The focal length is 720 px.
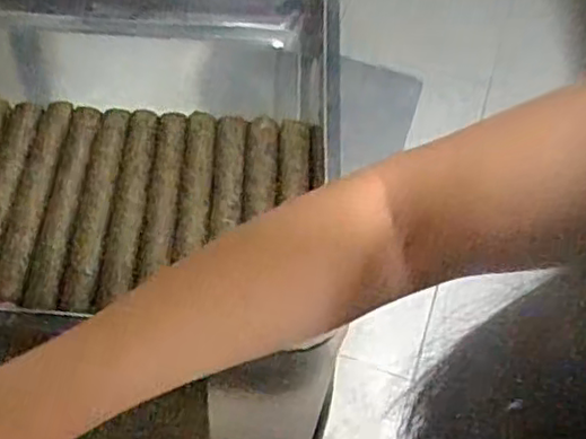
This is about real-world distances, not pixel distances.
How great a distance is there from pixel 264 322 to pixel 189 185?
261 millimetres

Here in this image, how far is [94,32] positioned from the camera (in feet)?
2.345

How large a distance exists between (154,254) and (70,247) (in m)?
0.067

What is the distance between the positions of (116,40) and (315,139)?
9.55 inches

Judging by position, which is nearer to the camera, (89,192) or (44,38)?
(89,192)

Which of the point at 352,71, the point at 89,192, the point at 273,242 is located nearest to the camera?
the point at 273,242

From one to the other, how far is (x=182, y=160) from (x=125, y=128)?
64 mm

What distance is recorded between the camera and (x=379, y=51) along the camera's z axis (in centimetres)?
163.1

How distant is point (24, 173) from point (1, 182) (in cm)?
2.0

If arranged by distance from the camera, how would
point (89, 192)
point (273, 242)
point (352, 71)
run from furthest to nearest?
point (352, 71) > point (89, 192) > point (273, 242)

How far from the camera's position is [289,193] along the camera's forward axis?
2.029 feet

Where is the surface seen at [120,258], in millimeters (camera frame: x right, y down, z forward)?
(-136, 31, 553)

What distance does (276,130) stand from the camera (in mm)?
631

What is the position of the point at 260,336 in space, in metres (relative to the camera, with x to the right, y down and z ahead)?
(-0.017, 0.058, 0.356)

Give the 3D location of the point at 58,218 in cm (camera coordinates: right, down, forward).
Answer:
(-19.1, -0.1, 56.5)

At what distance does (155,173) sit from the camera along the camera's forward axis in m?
0.597

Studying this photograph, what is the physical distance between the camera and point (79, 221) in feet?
1.861

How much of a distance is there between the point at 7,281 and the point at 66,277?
0.045 meters

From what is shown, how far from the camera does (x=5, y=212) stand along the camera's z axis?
0.561 meters

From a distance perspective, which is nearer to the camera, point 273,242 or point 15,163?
point 273,242

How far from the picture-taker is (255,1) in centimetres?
71.3

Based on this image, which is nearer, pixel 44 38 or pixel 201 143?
pixel 201 143

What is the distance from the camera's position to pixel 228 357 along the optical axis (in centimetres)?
35.6
